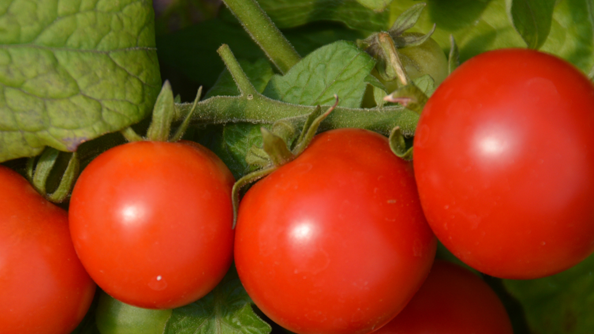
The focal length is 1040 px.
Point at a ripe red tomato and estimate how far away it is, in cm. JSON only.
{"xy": [335, 236], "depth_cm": 16.3}
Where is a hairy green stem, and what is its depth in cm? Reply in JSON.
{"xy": [295, 113], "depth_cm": 18.6}
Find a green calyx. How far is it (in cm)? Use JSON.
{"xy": [279, 149], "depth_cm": 16.9}
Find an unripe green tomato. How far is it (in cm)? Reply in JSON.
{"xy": [130, 325], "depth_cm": 19.6}
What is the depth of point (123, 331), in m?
0.197
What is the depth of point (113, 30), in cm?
17.4
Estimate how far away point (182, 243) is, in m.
0.170
